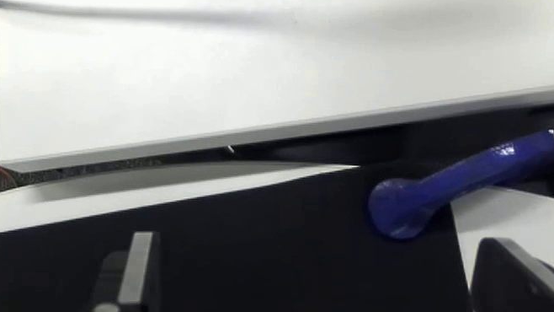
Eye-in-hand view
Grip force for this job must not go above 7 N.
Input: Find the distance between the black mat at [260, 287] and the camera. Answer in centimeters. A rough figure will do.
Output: Close to 29 cm.
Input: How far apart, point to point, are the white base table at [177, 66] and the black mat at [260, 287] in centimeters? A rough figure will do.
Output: Straight line: 12 cm.
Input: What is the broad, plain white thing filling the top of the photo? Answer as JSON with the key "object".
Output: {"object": "white surface"}
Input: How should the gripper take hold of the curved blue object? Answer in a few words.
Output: Close the jaws around its curved bar.
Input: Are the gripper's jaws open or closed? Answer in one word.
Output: Open
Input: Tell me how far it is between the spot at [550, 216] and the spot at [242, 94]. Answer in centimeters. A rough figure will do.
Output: Straight line: 15 cm.
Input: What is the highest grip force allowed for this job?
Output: The highest grip force allowed is 7 N.
